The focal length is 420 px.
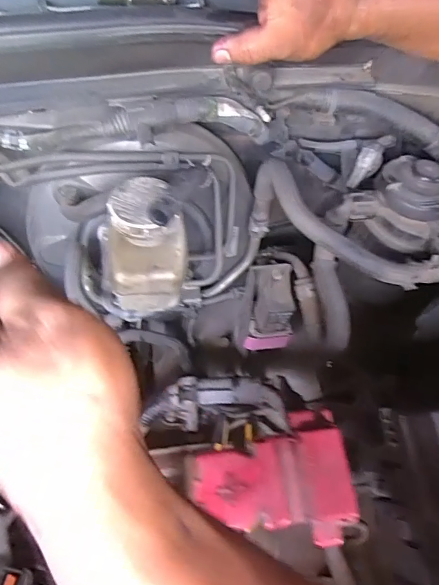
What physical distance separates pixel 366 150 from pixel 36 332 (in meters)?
0.381

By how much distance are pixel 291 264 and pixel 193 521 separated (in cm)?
34.1

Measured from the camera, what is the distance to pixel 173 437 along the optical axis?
1.639ft

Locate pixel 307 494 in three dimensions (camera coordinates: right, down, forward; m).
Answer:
(0.055, 0.127, 0.272)

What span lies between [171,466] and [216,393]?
0.329 feet

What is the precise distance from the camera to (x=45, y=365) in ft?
0.504

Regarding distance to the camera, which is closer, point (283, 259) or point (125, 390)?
point (125, 390)

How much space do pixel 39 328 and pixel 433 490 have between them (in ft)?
0.846

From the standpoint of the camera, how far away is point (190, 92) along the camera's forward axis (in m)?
0.390

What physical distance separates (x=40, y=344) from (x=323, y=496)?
204 millimetres

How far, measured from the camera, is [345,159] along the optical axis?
48.8 centimetres

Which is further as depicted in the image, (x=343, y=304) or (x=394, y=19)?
(x=343, y=304)

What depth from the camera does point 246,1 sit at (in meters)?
0.361

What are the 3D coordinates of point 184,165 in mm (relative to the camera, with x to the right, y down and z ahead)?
(-34, -122, 404)

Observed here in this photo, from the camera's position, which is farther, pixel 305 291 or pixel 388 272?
pixel 305 291

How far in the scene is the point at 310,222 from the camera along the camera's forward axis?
1.161 ft

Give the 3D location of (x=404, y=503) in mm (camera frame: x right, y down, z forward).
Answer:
(127, 146, 302)

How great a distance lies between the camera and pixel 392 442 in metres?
0.312

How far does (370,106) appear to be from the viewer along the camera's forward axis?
0.435 metres

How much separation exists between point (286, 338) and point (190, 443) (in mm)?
164

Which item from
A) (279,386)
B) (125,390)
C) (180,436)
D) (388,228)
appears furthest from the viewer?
(180,436)

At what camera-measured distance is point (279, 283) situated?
0.461 metres

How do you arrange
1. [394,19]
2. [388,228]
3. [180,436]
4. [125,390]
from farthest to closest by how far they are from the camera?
[180,436], [388,228], [394,19], [125,390]
